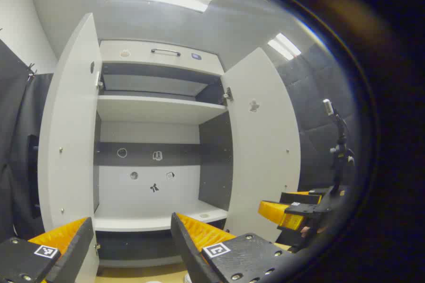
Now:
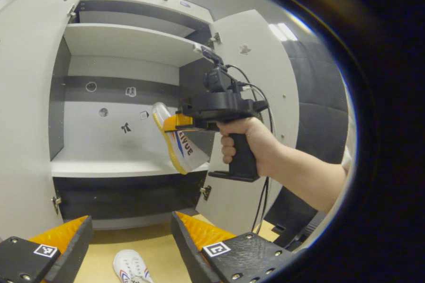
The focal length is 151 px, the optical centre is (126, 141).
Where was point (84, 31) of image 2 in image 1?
[112, 102]
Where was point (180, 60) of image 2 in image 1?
[199, 118]
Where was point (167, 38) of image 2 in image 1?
[185, 106]
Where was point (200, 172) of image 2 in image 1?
[220, 221]
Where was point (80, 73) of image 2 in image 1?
[111, 139]
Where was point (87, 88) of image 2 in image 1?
[118, 154]
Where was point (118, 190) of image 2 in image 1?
[147, 240]
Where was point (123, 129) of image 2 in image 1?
[152, 189]
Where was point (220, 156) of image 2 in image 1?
[237, 205]
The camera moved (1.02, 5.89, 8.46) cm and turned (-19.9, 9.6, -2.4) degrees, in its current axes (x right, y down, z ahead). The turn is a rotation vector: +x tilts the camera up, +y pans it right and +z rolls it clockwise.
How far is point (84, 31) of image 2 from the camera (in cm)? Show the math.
Match in image 1: (112, 102)
Lens distortion: too large to triangulate
Estimated depth ≈ 29.8 cm
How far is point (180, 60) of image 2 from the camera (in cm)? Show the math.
Match in image 1: (199, 118)
Lens distortion: too large to triangulate
Estimated depth ≈ 46.2 cm
